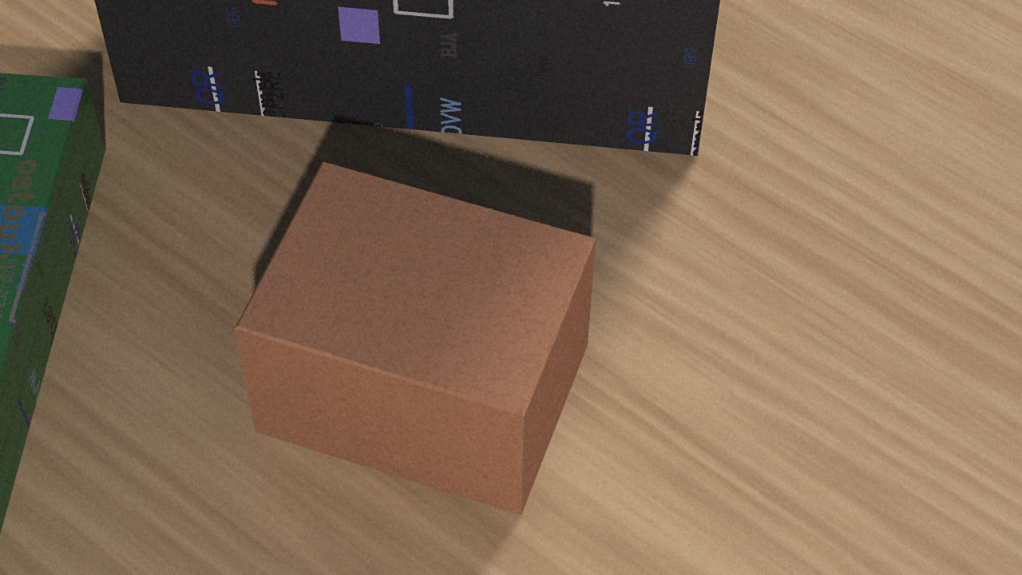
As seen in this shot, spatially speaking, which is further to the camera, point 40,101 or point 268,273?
point 40,101

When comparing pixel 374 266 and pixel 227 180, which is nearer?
pixel 374 266

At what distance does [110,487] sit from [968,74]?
33.1 centimetres

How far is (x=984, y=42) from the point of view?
664 mm

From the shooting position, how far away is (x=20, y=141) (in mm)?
584

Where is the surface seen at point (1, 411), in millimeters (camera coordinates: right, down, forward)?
(-149, 36, 539)

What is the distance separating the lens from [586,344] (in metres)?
0.583

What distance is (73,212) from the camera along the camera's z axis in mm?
598

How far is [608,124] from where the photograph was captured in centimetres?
62.4

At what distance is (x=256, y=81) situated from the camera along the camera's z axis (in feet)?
2.054

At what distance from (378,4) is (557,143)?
0.086 metres

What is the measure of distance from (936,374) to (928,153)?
9.1 centimetres

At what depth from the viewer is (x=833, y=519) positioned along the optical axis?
1.811 ft

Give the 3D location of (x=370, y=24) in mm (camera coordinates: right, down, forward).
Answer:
(-45, -85, 596)

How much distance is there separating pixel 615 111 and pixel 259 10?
123 mm

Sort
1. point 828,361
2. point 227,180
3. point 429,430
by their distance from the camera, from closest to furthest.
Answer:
point 429,430
point 828,361
point 227,180

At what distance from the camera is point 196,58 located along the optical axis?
2.033ft
